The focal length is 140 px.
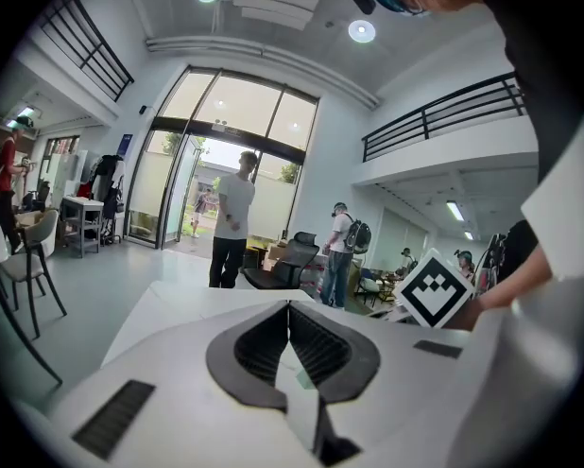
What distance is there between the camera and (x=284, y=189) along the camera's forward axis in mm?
2945

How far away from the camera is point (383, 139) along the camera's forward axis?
8.146ft

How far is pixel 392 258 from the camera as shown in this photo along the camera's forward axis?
379.7cm

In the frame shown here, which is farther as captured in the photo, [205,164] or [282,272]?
[205,164]

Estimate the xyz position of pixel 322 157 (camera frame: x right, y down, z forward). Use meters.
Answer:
(0.660, -1.629, 2.779)

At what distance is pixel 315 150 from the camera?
2736 mm

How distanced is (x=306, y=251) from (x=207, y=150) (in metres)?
3.058

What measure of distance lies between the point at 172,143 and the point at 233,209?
2585 millimetres

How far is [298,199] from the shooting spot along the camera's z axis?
9.104 feet

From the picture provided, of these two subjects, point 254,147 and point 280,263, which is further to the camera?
point 254,147

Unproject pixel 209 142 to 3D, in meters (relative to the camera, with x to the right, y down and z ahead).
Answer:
(-1.851, -2.065, 2.582)

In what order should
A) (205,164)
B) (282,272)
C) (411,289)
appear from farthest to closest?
1. (205,164)
2. (282,272)
3. (411,289)

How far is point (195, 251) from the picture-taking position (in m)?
2.844

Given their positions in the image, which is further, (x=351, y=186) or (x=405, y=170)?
(x=351, y=186)

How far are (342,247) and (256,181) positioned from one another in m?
2.076

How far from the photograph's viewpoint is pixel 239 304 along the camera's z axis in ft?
1.597

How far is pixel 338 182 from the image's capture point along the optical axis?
2.912m

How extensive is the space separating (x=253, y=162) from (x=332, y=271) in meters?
1.777

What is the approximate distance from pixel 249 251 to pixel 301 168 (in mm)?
2024

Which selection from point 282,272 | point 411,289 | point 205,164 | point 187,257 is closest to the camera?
point 411,289

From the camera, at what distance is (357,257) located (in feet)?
10.938

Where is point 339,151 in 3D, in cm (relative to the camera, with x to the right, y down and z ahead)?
(107.8, -183.9, 284.4)

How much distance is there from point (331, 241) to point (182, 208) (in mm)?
3285
